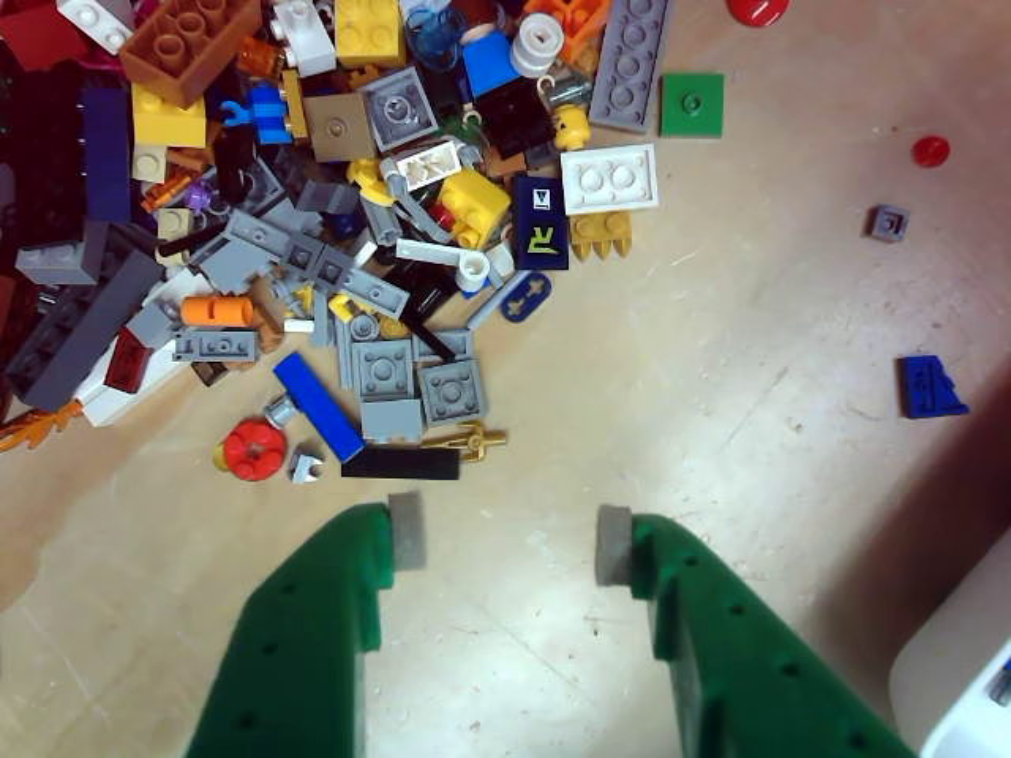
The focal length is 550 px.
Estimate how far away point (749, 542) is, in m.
0.151
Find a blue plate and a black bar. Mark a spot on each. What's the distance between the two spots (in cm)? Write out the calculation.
Blue plate: pixel (321, 406), depth: about 14.1 cm
Black bar: pixel (398, 461), depth: about 14.2 cm
Offset across the image: about 2.4 cm
Depth offset = 14.2 - 14.1 = 0.1 cm
Distance = sqrt(offset across the image^2 + depth offset^2) = sqrt(2.4^2 + 0.1^2) = 2.4 cm
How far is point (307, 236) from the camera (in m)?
0.134
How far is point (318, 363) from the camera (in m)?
0.144
